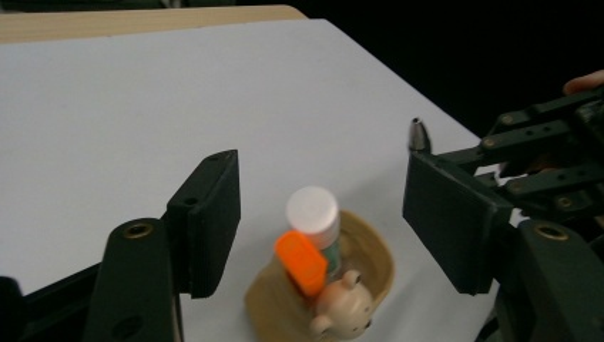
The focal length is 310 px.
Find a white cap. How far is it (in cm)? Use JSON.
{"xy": [311, 210], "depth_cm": 14.8}
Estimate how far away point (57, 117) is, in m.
0.279
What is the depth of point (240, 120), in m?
0.350
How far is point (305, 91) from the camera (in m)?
0.430
